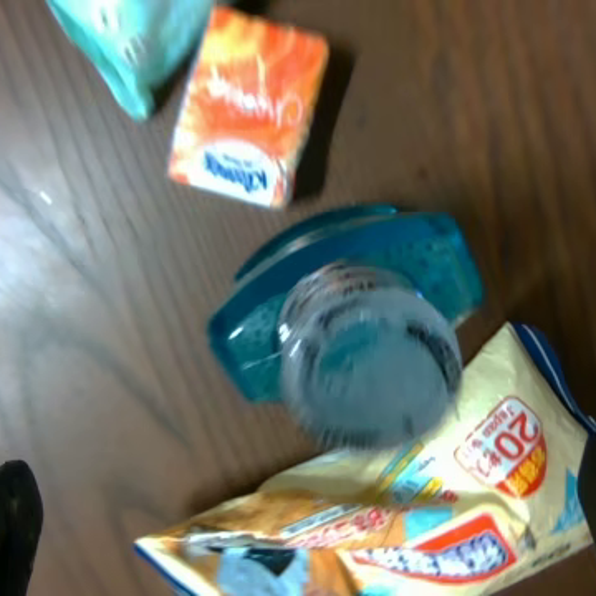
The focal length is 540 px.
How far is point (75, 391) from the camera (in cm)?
27.5
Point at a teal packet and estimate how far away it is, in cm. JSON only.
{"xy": [136, 35], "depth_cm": 21.1}
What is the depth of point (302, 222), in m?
0.260
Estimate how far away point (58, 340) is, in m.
0.270
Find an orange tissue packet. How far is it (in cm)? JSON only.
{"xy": [254, 83], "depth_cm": 22.0}
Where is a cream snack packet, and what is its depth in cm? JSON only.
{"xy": [441, 515], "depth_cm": 22.3}
